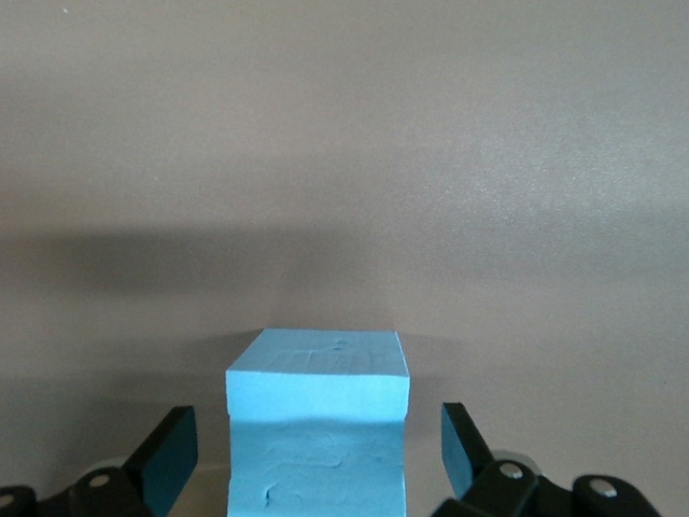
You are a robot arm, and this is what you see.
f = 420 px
Camera distance of the light blue foam cube at [318, 424]? Answer in a sentence. -> It's about 13.8 cm away.
what is distance of the point at [380, 287] to the camera
Tell me briefly. -> Looks like 18.9 cm.
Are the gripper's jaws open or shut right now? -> They're open.
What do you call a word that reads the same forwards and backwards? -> A palindrome.
I'd like the distance from the camera to the point at [20, 227]. Answer in a sentence. -> The point at [20, 227] sits about 19.4 cm away.
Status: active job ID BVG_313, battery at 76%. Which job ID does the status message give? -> BVG_313
What's the distance from my viewpoint to the point at [284, 254]? Tell me briefly. -> Around 19.0 cm.
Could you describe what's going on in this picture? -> A light blue block with a slightly dented, creased surface sits on a plain greyish surface. Two black gripper fingers with blue inner pads reach in from the bottom, one on each side of it. Soft shadows fall across the surface, mostly towards the left.
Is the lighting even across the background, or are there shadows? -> Uneven, with soft shadows on the left.
